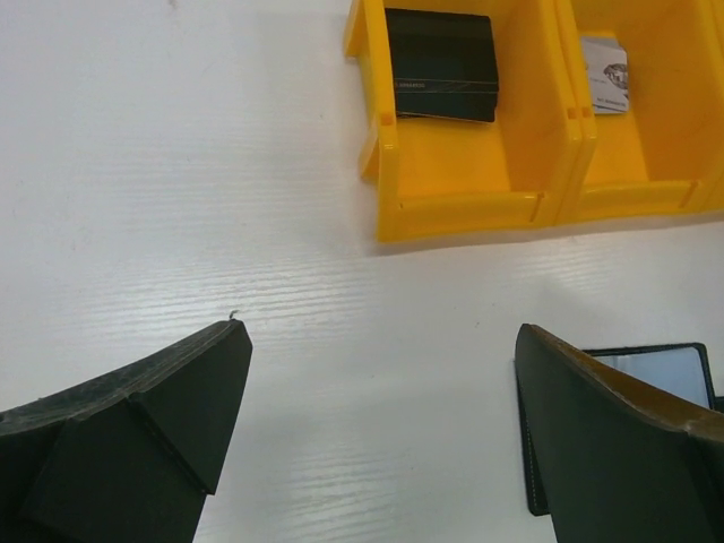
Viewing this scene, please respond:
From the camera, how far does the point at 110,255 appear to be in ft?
0.98

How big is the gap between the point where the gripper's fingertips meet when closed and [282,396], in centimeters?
17.1

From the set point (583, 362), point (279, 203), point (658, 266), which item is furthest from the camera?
point (658, 266)

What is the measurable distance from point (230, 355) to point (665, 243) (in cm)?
36.0

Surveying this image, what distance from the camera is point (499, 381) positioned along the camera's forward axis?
12.77 inches

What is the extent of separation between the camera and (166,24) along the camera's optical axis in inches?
13.12

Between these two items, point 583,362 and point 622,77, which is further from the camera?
point 622,77

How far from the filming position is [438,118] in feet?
1.15

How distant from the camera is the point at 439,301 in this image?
1.076 feet

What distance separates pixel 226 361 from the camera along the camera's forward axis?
0.13 m

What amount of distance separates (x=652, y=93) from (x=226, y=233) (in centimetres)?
33.1

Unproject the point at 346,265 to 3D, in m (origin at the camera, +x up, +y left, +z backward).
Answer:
(0.004, 0.009, -0.322)

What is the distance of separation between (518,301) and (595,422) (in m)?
0.26

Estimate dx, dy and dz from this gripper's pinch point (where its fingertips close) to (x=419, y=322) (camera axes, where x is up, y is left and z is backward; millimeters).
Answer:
(-16, -32, -174)

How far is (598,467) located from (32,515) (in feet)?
0.28

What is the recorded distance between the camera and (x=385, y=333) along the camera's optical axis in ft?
1.04

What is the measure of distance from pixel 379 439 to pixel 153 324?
0.502 feet

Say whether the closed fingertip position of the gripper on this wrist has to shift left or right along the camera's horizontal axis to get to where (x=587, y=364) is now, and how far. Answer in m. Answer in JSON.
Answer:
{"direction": "right", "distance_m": 0.042}

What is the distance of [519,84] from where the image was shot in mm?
324

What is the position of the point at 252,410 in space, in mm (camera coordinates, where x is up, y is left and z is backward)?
(-83, 65, -297)

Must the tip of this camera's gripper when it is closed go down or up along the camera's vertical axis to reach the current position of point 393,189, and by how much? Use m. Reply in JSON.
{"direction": "up", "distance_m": 0.064}

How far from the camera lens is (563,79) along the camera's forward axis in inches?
11.21

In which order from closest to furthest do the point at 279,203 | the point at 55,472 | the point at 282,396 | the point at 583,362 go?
the point at 55,472
the point at 583,362
the point at 282,396
the point at 279,203

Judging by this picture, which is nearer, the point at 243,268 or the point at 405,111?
the point at 243,268

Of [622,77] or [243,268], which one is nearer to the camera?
[243,268]

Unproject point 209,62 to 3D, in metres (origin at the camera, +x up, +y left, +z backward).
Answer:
(0.138, 0.100, -0.333)

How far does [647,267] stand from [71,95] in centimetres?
41.3
